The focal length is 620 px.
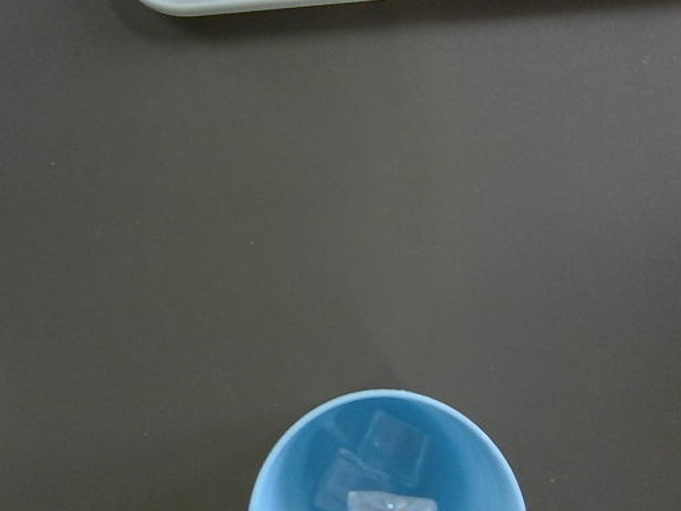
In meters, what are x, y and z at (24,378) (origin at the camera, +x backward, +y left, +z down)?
(-0.257, 0.132, 0.051)

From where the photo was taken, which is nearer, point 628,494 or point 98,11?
point 628,494

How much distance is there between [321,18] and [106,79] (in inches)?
3.88

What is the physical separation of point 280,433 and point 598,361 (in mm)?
133

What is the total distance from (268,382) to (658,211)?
179mm

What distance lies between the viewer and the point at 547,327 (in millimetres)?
258

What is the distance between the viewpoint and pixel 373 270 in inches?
10.28

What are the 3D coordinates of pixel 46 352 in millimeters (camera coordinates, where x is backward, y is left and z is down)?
(-258, 123, 40)

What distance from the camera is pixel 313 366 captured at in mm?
257

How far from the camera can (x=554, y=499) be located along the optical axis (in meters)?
0.25

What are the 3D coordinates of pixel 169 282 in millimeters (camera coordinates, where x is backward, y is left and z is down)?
(-261, 72, 11)

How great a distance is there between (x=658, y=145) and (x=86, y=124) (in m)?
0.25

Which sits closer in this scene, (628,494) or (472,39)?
(628,494)

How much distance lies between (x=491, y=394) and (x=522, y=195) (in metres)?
0.08

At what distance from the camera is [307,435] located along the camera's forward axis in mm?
231

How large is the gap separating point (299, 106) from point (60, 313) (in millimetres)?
134

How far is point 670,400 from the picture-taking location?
255 millimetres

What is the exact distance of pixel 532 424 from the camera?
25.4 cm

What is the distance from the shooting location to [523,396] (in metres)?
0.26

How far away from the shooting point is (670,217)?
262 millimetres
